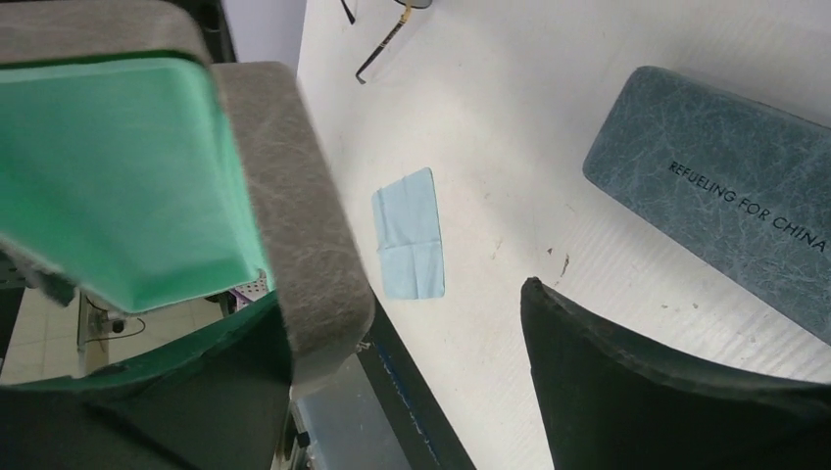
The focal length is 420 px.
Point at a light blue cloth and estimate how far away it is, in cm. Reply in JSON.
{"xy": [405, 210], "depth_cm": 47.1}
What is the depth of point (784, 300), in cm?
16.5
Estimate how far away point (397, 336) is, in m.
0.514
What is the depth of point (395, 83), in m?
0.465
